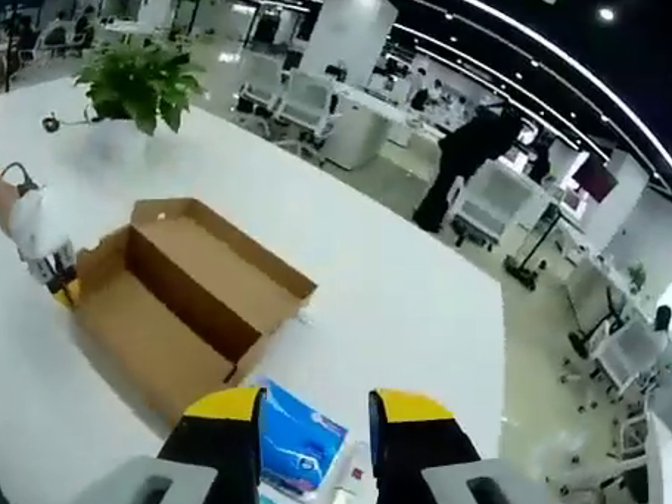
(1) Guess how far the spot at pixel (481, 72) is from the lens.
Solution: About 4.753 m.
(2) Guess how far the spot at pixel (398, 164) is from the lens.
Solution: About 4.313 m.
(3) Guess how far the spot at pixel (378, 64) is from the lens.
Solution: About 5.090 m.
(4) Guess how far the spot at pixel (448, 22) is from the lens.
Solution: About 4.135 m.
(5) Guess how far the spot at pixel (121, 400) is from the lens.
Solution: About 0.304 m.
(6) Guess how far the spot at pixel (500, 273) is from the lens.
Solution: About 3.060 m.
